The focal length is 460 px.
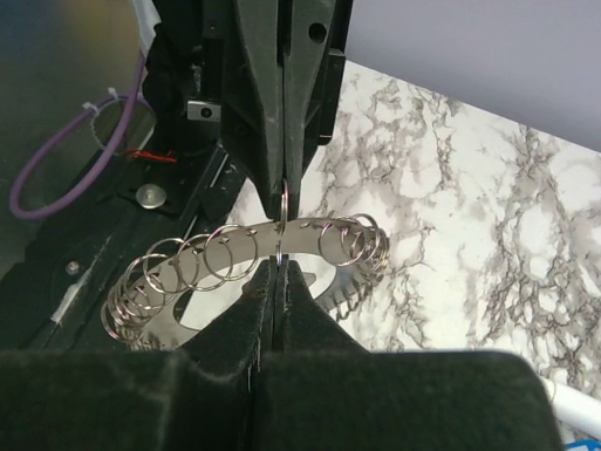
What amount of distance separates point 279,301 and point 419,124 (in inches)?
22.14

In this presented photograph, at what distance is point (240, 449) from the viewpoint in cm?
5.9

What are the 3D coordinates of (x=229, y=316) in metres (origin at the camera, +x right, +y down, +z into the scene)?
(-0.015, 0.020, 0.100)

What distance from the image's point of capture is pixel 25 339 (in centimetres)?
37.3

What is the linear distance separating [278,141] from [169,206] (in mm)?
306

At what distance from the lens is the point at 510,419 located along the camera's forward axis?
0.031 meters

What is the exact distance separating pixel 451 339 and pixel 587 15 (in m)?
0.449

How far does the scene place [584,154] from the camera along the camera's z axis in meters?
0.665

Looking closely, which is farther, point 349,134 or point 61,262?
point 349,134

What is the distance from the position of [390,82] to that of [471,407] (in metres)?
0.676

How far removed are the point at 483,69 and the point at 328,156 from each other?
29.1 cm

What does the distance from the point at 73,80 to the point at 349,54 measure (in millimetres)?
391

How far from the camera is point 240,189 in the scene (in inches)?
20.06

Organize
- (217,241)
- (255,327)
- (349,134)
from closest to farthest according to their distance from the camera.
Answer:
(255,327)
(217,241)
(349,134)

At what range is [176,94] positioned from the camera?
0.404 meters

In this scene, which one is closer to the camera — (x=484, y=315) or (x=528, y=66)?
(x=484, y=315)

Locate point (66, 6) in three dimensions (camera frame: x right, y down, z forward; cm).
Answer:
(-31.4, -29.4, 60.0)

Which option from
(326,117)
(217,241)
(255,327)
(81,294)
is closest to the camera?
(255,327)

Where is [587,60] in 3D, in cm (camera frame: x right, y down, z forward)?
(39.0, -22.4, 61.2)

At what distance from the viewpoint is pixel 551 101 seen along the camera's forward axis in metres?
0.671

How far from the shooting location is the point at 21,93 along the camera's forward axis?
19.96 inches

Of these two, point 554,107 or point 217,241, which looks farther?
point 554,107

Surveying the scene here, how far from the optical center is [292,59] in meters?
0.191
